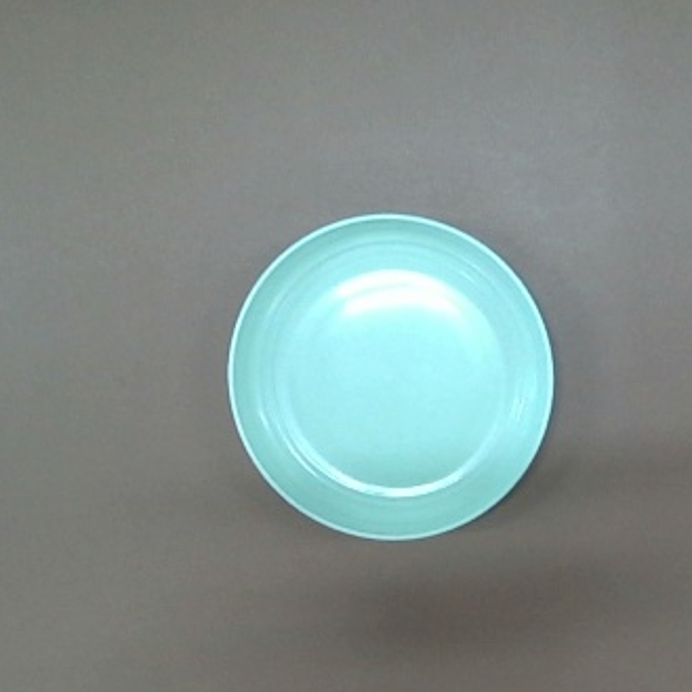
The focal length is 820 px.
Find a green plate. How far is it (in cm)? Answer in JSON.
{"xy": [392, 360], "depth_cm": 51.2}
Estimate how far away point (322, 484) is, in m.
0.517
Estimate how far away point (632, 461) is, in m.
0.520
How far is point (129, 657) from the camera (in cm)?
55.7
